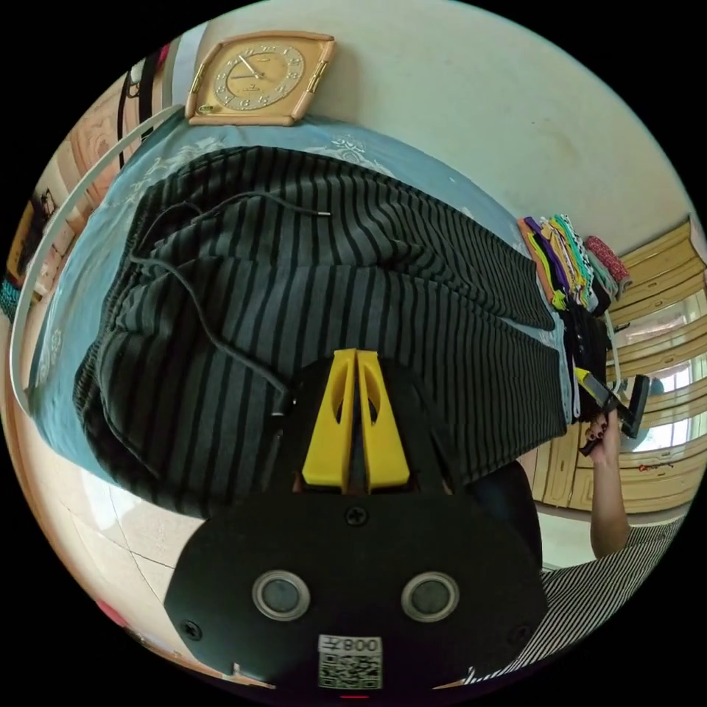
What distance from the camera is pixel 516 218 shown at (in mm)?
865

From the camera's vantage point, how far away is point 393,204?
0.434 meters

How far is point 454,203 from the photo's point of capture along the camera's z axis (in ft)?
1.973

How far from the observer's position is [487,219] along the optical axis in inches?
26.95

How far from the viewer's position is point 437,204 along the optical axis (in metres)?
0.521

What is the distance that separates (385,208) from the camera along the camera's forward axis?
411 mm

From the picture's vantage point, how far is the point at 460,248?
0.517 m

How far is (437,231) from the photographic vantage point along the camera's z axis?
19.34 inches

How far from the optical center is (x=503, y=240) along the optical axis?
0.661 m
